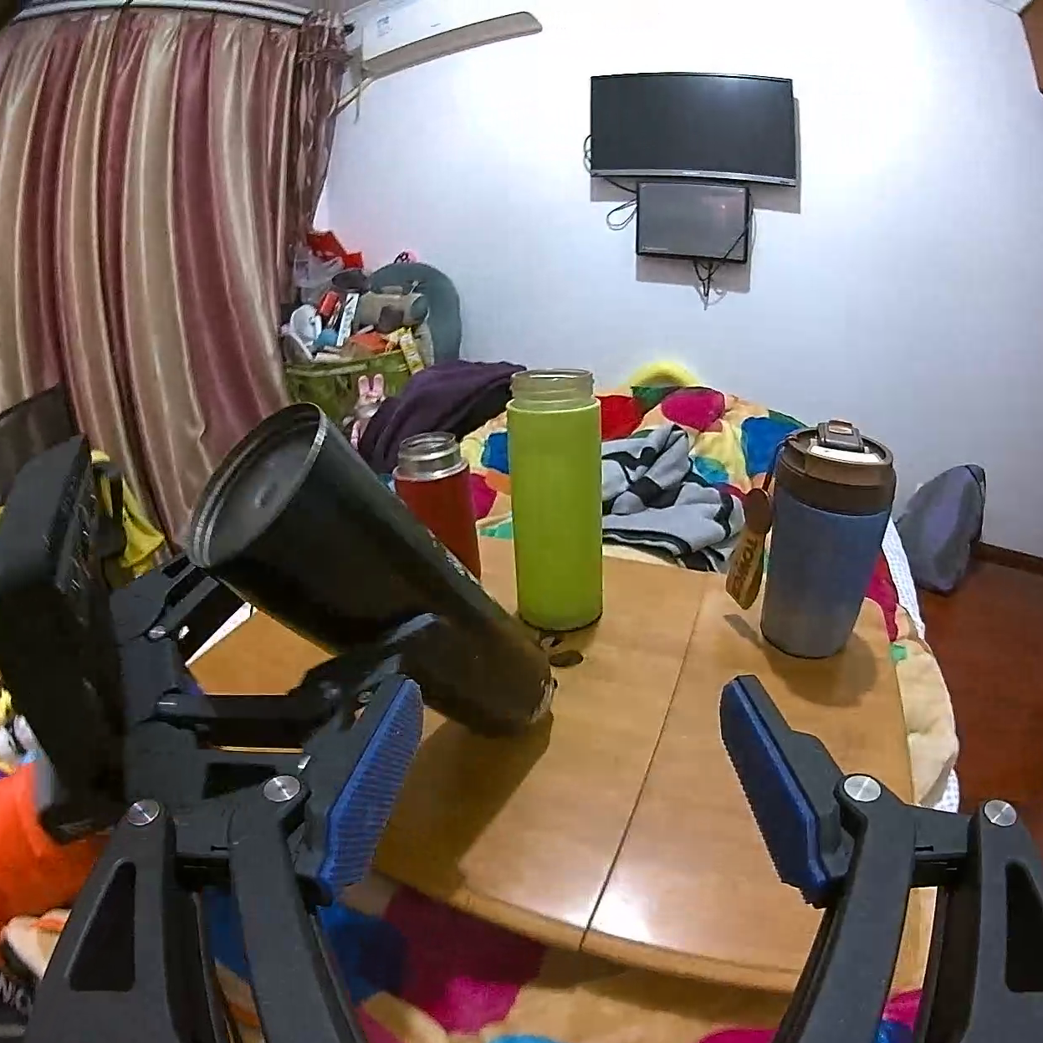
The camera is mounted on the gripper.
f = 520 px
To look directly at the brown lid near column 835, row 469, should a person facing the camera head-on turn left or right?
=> left
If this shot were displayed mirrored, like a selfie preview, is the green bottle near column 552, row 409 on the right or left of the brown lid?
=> right
